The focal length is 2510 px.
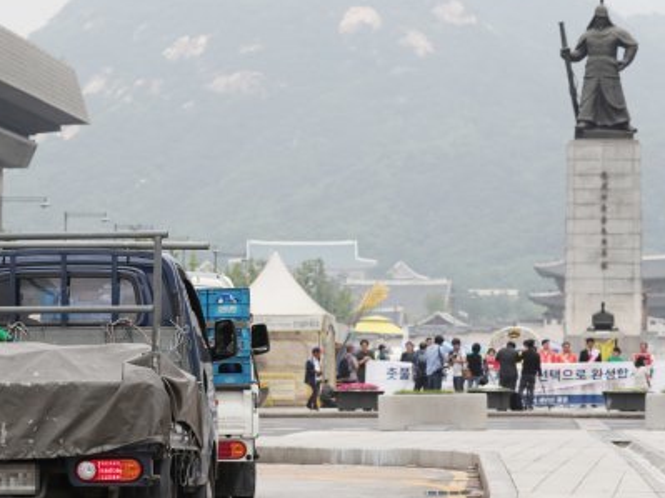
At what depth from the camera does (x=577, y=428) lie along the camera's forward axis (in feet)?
156

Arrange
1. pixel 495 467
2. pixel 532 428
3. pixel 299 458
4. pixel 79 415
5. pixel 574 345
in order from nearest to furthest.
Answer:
pixel 79 415
pixel 495 467
pixel 299 458
pixel 532 428
pixel 574 345

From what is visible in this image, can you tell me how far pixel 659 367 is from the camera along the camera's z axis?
68368mm

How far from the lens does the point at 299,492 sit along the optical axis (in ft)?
89.2

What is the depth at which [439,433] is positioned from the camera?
140 feet

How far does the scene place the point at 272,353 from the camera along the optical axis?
66.7 metres

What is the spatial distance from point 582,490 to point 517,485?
1.04m

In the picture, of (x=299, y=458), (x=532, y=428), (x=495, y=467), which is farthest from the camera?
(x=532, y=428)

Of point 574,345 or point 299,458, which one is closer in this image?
point 299,458

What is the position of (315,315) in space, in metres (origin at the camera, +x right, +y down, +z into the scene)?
(-0.45, 1.82, 68.50)

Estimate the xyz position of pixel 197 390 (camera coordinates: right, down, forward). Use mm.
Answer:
(-943, 990, 17524)

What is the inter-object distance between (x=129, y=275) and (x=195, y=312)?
113cm

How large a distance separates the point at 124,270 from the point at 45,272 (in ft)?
2.12

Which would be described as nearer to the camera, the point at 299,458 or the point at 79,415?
the point at 79,415

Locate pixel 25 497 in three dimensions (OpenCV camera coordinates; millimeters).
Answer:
(-1948, 1578, 15909)

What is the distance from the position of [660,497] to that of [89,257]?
20.5 ft

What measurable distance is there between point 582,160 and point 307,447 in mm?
44201

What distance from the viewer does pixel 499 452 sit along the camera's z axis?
32557 millimetres

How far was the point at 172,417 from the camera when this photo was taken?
16.4 meters

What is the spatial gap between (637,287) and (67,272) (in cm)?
6097

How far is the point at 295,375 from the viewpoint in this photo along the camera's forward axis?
218ft

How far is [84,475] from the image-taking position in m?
15.9

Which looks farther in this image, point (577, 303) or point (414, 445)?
point (577, 303)
